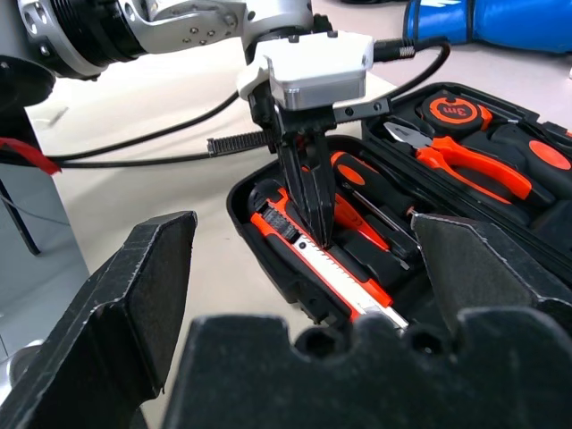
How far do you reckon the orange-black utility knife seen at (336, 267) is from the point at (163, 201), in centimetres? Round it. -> 17 cm.
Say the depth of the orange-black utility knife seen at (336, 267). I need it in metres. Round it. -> 0.23 m.
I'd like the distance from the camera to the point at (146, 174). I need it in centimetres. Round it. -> 33 cm.
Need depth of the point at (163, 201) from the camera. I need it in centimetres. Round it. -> 31 cm.
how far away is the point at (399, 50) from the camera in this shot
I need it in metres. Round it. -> 0.21 m.
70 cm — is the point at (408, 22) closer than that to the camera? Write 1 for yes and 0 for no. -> 1
